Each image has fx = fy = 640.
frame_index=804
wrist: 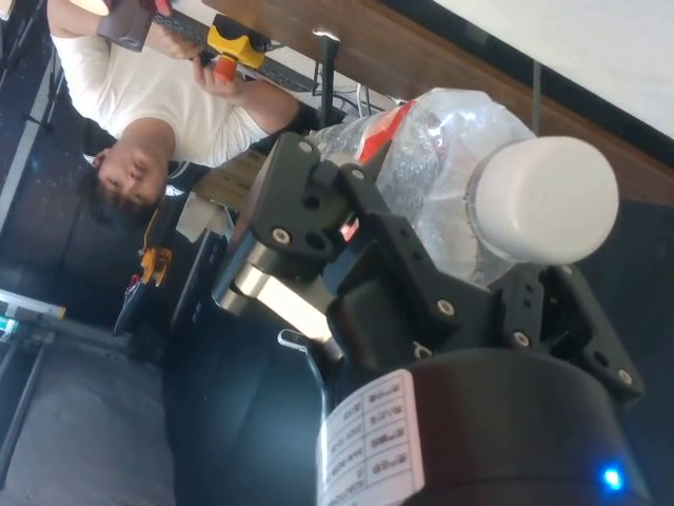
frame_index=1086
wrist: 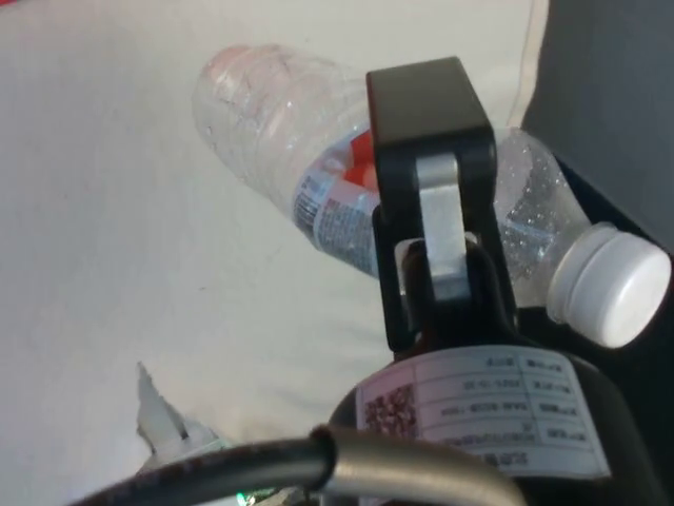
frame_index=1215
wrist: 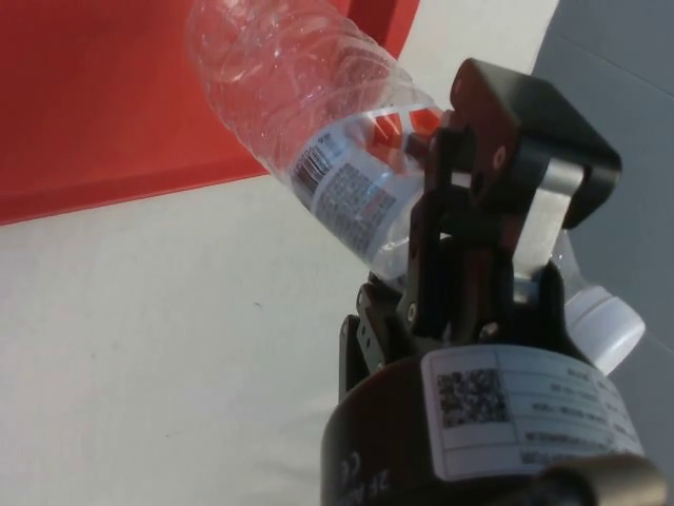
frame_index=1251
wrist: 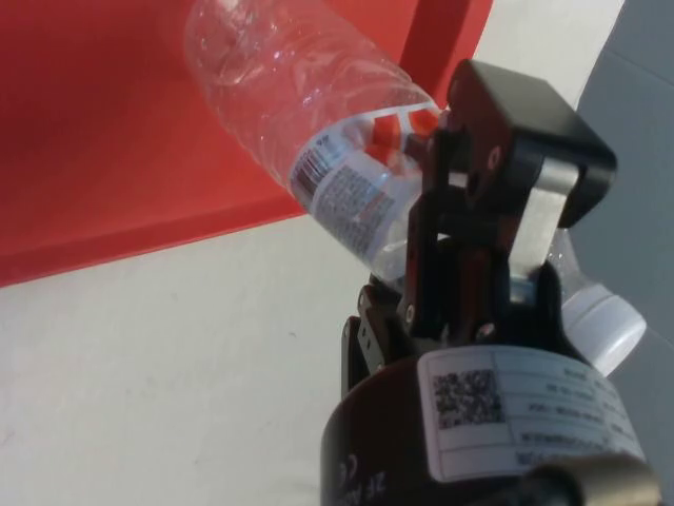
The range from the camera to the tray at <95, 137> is 0.32 meters.
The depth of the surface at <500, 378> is 0.12 meters.
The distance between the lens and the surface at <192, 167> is 0.36 meters.
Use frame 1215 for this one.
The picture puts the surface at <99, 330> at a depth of 0.47 meters.
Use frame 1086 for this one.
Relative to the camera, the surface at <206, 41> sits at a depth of 0.45 meters.
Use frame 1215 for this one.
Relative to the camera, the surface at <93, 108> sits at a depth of 0.36 meters.
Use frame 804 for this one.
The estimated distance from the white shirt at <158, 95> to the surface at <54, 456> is 2.16 meters.
